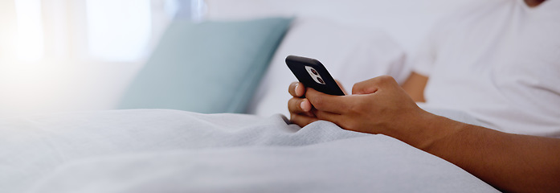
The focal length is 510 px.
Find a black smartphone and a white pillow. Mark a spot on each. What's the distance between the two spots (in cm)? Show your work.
Black smartphone: at (313, 75), depth ~ 78.2 cm
White pillow: at (333, 55), depth ~ 116.6 cm
Offset in the image plane ~ 9.4 cm
Depth offset = 116.6 - 78.2 = 38.4 cm
Straight-line distance = sqrt(offset in the image plane**2 + depth offset**2) = sqrt(9.4**2 + 38.4**2) = 39.5 cm
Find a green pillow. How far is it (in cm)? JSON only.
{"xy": [206, 66], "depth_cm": 125.8}
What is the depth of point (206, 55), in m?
1.282
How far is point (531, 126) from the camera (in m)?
0.900
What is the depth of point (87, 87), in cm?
145.5
